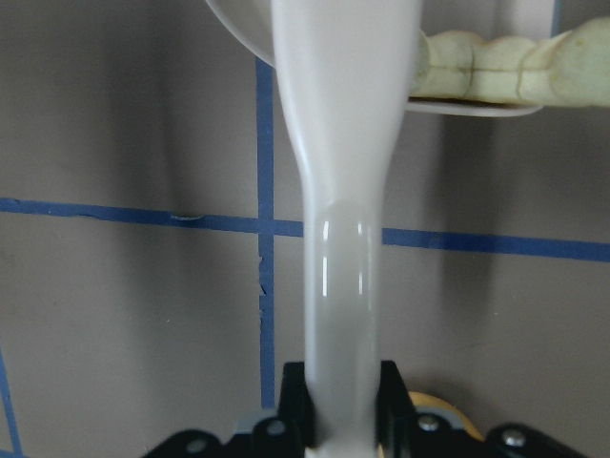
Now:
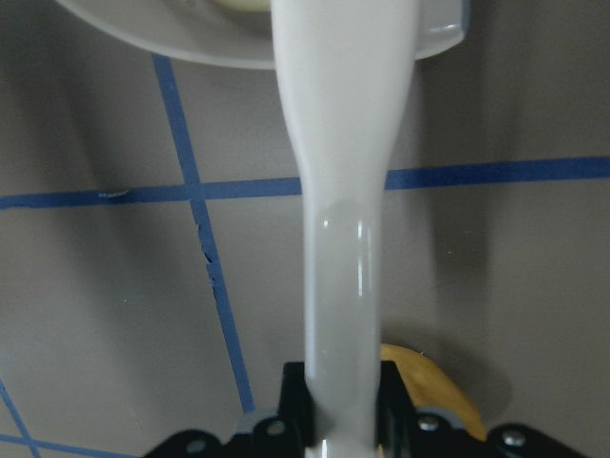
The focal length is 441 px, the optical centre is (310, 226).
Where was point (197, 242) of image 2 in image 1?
[256, 274]
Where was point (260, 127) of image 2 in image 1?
hidden
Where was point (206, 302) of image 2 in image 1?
[250, 332]
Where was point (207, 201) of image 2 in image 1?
[275, 237]
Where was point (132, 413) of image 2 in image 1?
[142, 438]
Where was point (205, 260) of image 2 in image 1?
[259, 292]
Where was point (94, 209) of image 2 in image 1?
[161, 229]
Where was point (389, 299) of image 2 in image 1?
[431, 350]
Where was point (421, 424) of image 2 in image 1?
on the gripper
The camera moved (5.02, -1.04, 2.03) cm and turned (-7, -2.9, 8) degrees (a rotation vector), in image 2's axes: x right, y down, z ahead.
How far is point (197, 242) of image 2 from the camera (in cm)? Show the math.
In image 1: (256, 274)
Lens distortion: small
Without the rotation = (256, 274) rotated by (7, 2.9, -8) degrees = (282, 225)
Shift in x = 282 - 197 = 85 px
Pixels from centre = 282 - 310 = -28 px
Depth = (focal length * move right - pixels from centre * move ahead) / shift = (441 * 5.02 - (-28) * 2.03) / 85 = (2213.82 - (-56.84)) / 85 = 2270.66 / 85 = 26.7 cm
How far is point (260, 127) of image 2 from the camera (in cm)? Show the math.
In image 1: hidden, so can't triangulate
Estimated depth: about 22.5 cm
